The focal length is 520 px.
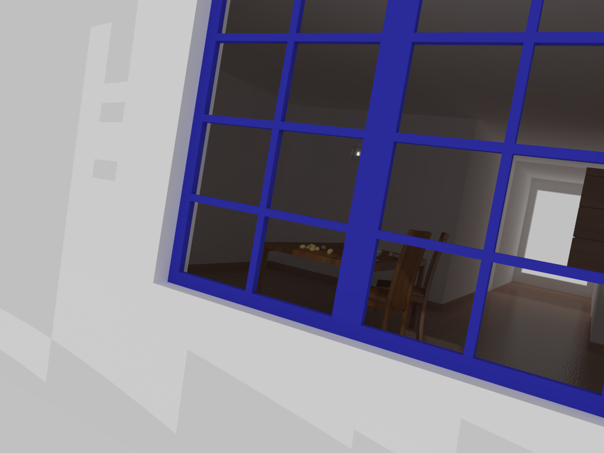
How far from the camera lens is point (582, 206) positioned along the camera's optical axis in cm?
568

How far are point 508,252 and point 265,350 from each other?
1033 centimetres

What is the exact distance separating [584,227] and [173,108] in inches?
199

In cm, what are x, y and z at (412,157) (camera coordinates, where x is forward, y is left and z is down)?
(701, -148, -93)

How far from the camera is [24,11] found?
2.69 metres

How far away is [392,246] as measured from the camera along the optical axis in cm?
711

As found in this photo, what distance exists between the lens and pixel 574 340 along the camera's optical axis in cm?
635

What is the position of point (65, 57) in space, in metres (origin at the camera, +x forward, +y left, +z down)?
(2.51, 1.14, -0.81)

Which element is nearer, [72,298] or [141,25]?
[141,25]

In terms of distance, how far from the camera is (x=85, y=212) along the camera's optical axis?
2.41 m

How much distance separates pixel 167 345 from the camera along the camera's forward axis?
7.01ft

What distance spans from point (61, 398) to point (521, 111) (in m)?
2.30

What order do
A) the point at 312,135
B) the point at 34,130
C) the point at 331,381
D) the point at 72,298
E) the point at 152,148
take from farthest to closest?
the point at 312,135 > the point at 34,130 > the point at 72,298 > the point at 152,148 > the point at 331,381

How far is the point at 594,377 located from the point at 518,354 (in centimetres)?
67

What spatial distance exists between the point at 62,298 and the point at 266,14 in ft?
8.70

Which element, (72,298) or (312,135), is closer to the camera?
(72,298)

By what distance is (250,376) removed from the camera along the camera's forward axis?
1.93 meters

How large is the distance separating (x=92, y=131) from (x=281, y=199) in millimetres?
5637

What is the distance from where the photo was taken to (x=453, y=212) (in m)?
6.73

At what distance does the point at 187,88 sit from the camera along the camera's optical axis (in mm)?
2158

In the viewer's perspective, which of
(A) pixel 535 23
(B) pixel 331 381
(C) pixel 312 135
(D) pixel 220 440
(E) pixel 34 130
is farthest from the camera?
(C) pixel 312 135

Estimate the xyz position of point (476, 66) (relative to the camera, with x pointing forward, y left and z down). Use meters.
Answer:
(4.44, -1.48, -1.35)
